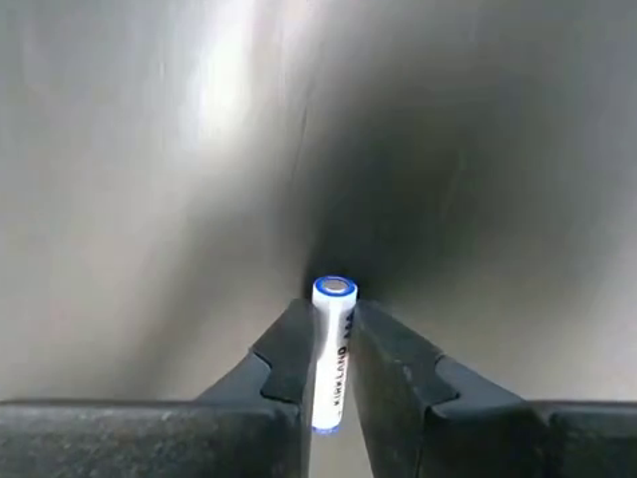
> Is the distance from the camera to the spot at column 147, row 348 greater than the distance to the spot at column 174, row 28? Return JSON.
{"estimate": true}
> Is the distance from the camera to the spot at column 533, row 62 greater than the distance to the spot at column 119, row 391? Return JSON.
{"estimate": false}
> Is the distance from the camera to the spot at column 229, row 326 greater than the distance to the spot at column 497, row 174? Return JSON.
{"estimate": true}
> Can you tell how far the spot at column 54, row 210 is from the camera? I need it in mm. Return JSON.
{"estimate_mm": 112}
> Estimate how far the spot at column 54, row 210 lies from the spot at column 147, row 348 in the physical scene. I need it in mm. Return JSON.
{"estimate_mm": 47}
